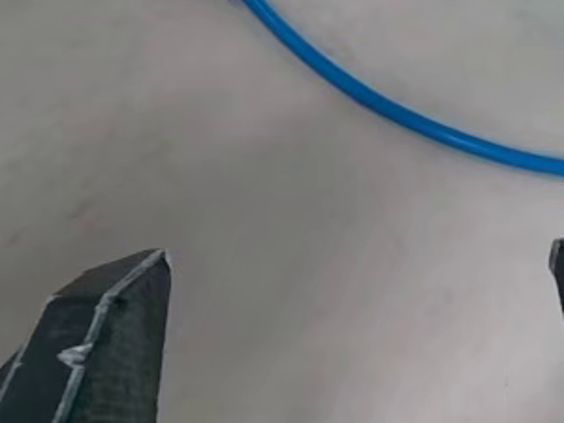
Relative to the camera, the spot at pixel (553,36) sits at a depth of 21.7 cm.
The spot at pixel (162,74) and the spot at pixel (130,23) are 1.7 cm apart.
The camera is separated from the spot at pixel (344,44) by 20.7 cm.
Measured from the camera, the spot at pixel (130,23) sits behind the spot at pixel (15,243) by 2.8 cm.
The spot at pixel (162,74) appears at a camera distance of 19.4 cm.
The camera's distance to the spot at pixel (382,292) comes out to 18.0 cm.
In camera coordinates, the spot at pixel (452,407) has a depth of 17.2 cm.
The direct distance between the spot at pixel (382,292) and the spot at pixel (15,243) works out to 8.6 cm.
